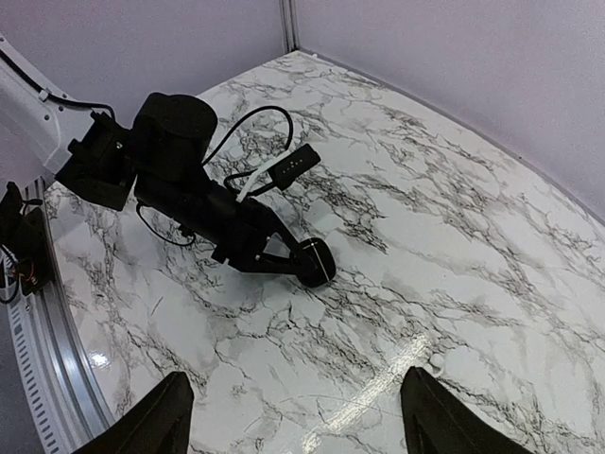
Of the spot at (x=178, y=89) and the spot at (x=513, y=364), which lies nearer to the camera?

spot at (x=513, y=364)

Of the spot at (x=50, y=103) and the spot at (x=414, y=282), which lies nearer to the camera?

spot at (x=50, y=103)

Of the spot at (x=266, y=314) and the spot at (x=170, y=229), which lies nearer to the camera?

spot at (x=266, y=314)

